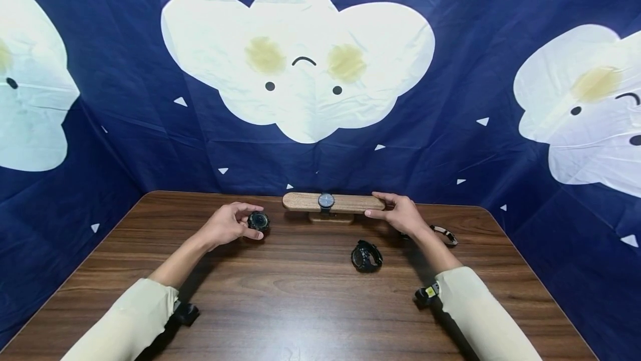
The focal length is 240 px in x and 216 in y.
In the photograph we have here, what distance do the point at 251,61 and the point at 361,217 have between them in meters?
0.480

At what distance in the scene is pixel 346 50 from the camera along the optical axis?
1.356 feet

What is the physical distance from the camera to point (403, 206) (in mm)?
521

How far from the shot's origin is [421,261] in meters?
0.563

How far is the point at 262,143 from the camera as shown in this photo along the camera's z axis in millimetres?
553

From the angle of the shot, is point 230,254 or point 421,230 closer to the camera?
point 421,230

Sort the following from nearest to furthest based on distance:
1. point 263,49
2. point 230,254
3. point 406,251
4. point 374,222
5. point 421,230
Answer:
point 263,49
point 421,230
point 230,254
point 406,251
point 374,222

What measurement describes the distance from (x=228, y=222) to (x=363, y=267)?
0.303 meters

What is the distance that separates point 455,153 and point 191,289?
0.675 m

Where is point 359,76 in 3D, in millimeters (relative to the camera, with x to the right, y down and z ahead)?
(58, -215, 443)

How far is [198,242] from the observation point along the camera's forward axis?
426 millimetres

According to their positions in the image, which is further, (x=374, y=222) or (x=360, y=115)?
(x=374, y=222)

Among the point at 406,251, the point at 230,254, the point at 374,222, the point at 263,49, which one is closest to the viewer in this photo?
the point at 263,49

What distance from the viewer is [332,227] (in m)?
0.619

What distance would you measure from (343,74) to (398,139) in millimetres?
208

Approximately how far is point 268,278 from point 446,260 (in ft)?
1.167

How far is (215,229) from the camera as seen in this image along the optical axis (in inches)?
17.85

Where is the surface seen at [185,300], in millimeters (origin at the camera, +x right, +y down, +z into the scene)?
(-275, 255, 451)

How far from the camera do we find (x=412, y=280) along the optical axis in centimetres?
52.0

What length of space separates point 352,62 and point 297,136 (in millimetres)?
207

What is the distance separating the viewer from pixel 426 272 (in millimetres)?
539

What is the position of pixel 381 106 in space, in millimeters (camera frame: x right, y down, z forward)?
(107, -164, 479)

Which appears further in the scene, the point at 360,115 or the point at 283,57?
the point at 360,115
